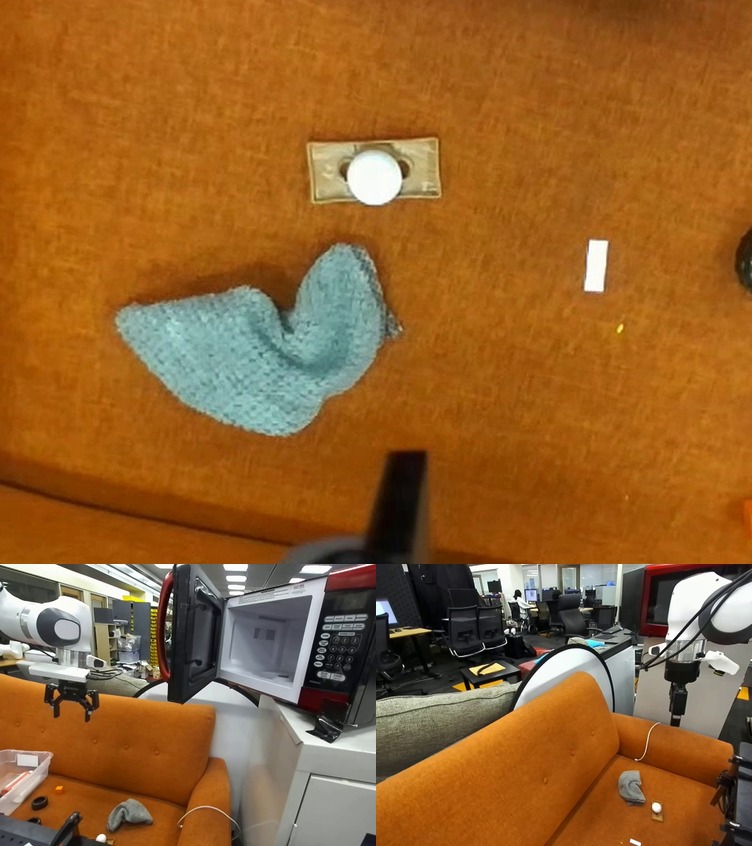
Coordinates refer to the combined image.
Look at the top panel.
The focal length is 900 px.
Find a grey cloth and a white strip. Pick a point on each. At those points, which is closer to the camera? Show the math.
Grey cloth: pixel (260, 349), depth ≈ 60.2 cm
White strip: pixel (596, 264), depth ≈ 66.7 cm
Depths: 60.2 < 66.7
Closer to the camera: grey cloth
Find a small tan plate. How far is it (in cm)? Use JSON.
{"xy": [330, 172], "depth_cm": 62.9}
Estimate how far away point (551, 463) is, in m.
0.71
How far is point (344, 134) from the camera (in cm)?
62.6
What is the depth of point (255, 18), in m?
0.60
